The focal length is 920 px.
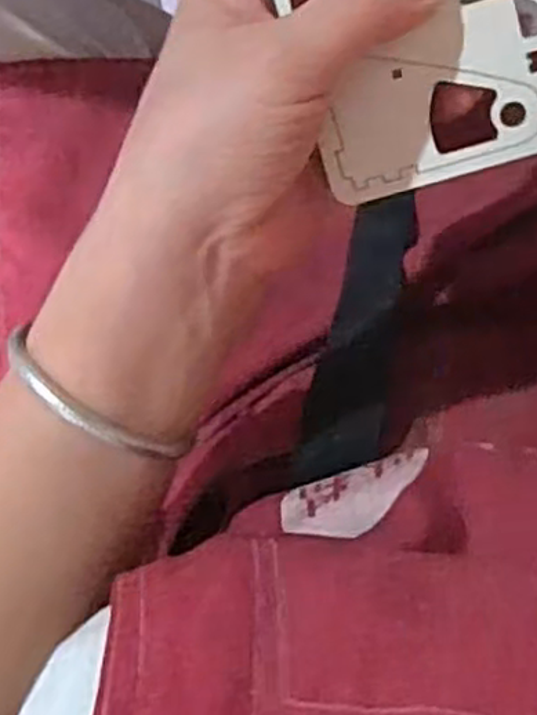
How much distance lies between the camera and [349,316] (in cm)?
44.9

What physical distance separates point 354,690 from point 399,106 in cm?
17.7

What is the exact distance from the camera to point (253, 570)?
27.0cm

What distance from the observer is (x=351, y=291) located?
45.9 cm

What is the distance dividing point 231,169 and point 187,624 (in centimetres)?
12.3

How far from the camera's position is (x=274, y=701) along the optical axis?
0.776 ft

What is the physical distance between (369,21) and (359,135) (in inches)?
1.89

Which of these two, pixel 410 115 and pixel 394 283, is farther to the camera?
pixel 394 283

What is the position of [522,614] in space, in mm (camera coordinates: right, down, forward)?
(69, 68, 254)

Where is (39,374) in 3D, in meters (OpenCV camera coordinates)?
(-0.069, 0.004, 0.300)

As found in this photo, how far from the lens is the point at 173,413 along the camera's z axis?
314 millimetres

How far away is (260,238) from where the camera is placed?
28.9cm

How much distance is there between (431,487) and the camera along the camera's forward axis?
320 mm

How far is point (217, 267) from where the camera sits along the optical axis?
287 millimetres

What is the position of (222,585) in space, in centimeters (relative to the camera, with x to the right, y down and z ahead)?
(-1.1, 6.0, 26.4)

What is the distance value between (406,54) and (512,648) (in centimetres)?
18.2

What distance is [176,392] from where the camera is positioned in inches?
12.22

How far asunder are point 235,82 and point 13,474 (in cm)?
14.0

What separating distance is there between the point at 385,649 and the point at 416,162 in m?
0.153
